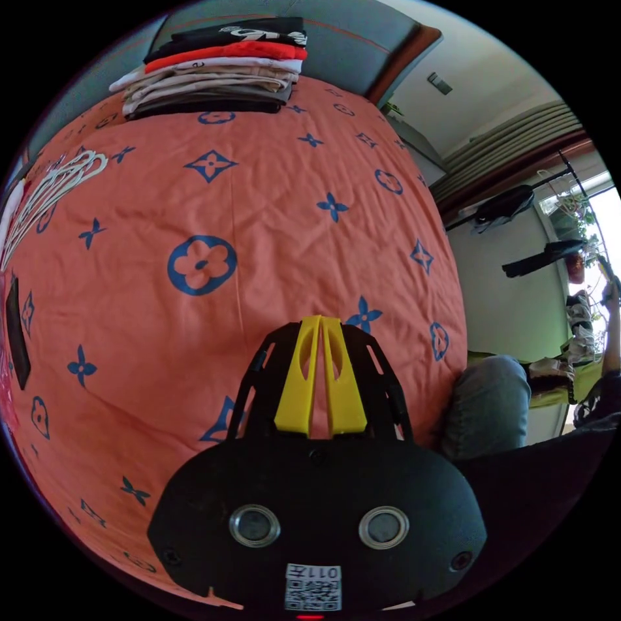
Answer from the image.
[INFO] direct distance the spot at pixel (172, 270)–the spot at pixel (361, 389) (mm): 184
[INFO] direct distance the spot at pixel (463, 238)–the spot at pixel (243, 270) (mm): 1313
[INFO] direct distance the spot at pixel (311, 187)–the spot at pixel (333, 266) (mm): 122
[INFO] the spot at pixel (463, 238)/the spot at pixel (243, 270) farther from lens: spot at pixel (463, 238)
[INFO] the spot at pixel (311, 187) camera distance (mm): 222
[INFO] the spot at pixel (361, 389) or the spot at pixel (388, 300) farther away: spot at pixel (388, 300)
[INFO] the spot at pixel (333, 266) range from camera (mm): 208
